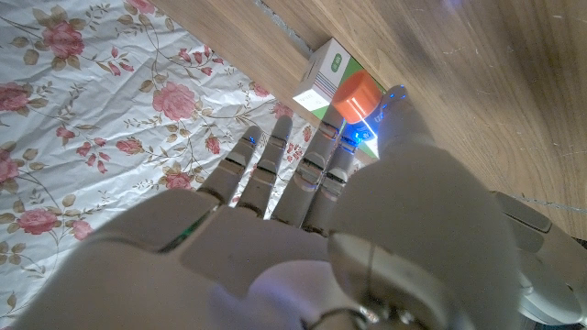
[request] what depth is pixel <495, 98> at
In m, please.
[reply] 0.243 m
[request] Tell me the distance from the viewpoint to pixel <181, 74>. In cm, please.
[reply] 46.4 cm
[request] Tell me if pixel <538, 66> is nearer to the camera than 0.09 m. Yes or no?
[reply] No
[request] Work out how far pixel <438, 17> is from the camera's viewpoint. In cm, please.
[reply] 19.1 cm
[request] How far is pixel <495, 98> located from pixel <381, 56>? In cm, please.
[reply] 14.1 cm
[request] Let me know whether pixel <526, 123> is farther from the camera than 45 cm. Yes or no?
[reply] No
